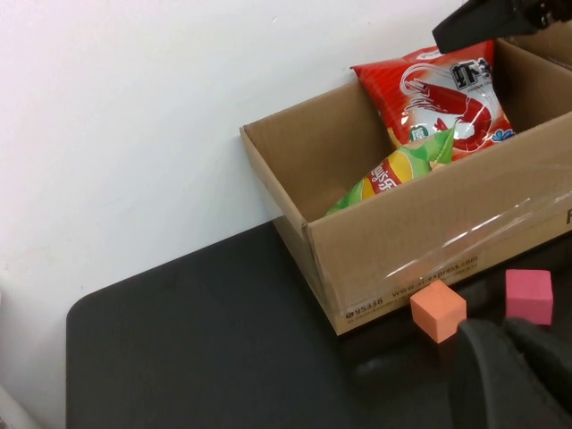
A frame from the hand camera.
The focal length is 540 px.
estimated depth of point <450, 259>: 53.0 cm.
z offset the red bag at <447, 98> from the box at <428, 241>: 9.4 cm.
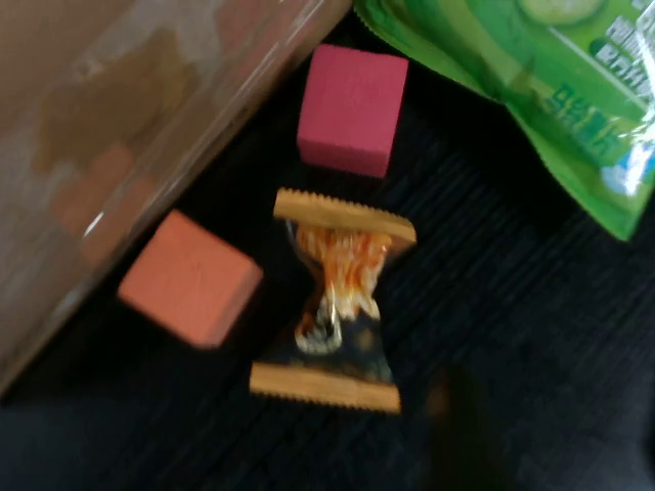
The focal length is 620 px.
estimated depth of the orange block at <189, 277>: 22.0 cm.
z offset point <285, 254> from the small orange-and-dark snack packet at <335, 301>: 4.8 cm.
